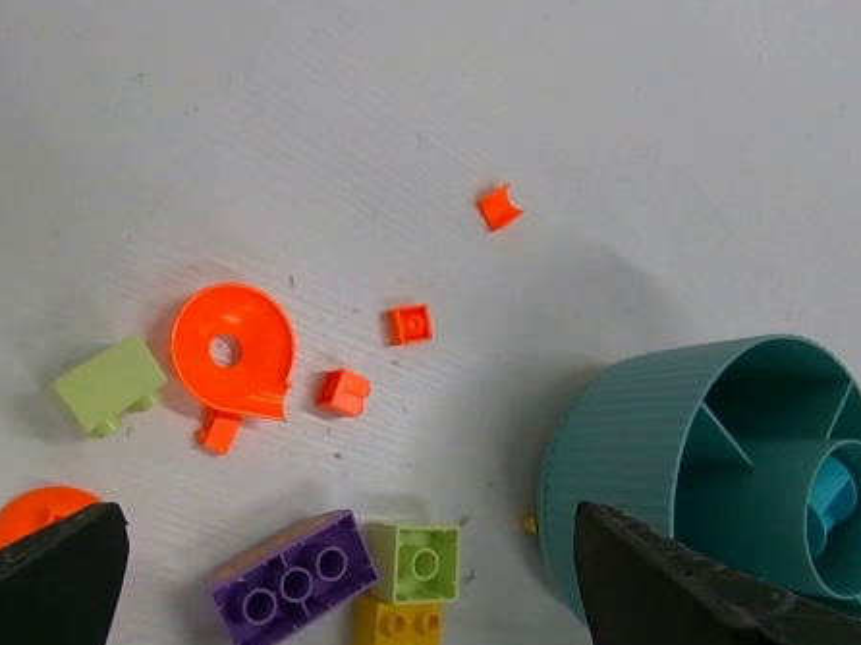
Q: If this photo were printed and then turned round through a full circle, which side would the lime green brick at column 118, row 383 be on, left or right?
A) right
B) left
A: B)
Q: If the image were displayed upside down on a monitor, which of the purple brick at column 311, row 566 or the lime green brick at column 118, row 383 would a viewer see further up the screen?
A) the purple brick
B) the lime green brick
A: A)
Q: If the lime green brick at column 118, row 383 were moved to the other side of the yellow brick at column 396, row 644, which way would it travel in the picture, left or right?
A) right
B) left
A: A)
